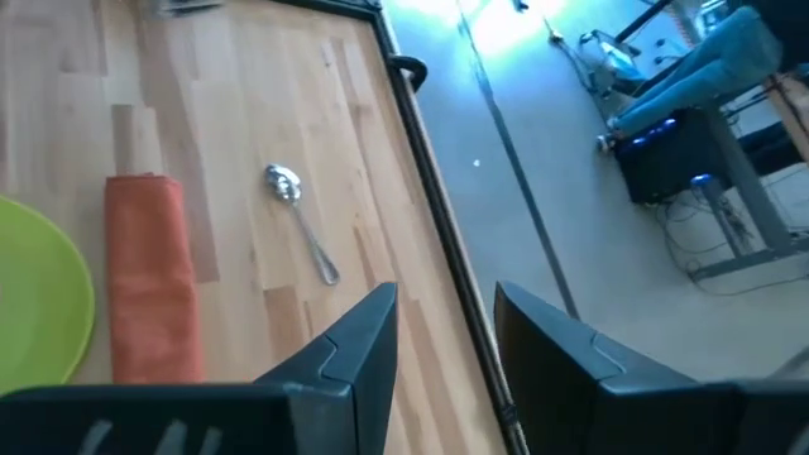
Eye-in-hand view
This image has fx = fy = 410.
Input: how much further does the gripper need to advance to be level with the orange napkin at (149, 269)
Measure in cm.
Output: 28.0
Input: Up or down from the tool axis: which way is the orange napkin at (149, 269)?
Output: down
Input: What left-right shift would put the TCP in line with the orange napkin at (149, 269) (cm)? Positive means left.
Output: 27.8
